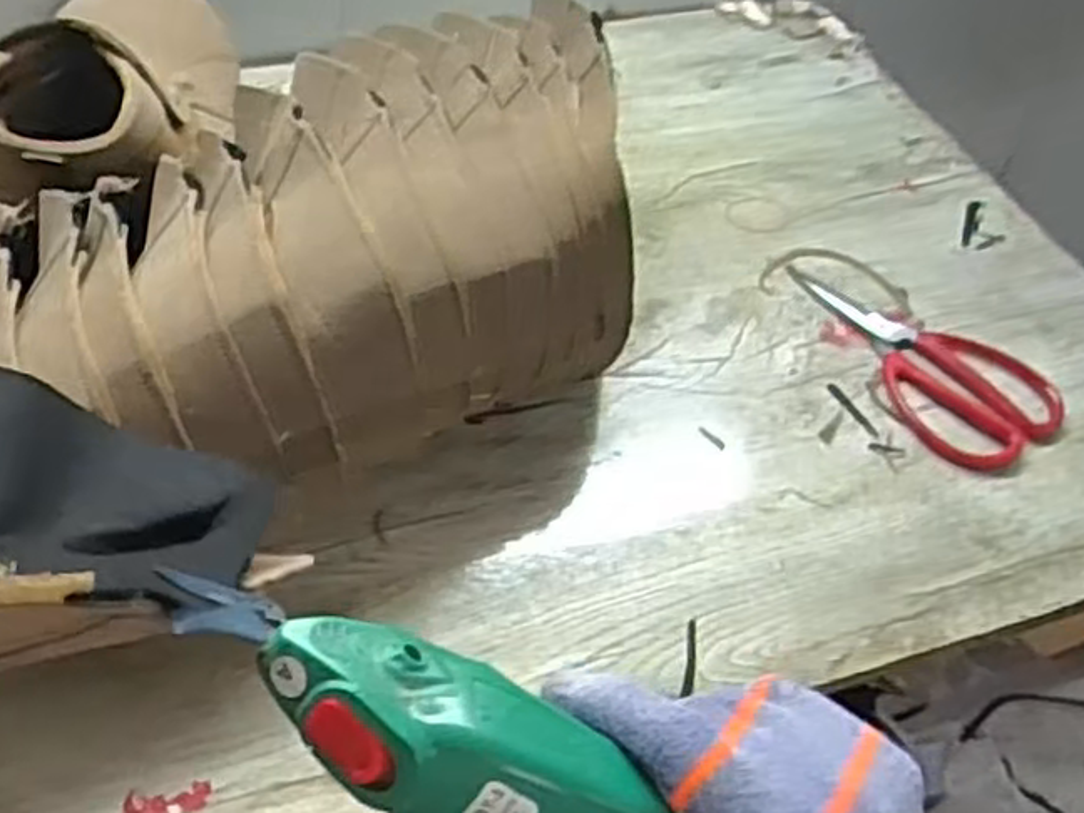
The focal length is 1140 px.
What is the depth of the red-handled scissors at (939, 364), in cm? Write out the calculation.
Edge pixels: (780, 264), (1064, 418)
Actual span across the view ~ 20.6 cm
Span in the image = sqrt((1064 - 780)**2 + (418 - 264)**2) = 323 px
Depth = focal length * actual span / span in the image = 1140 * 20.6 / 323 = 72.7 cm
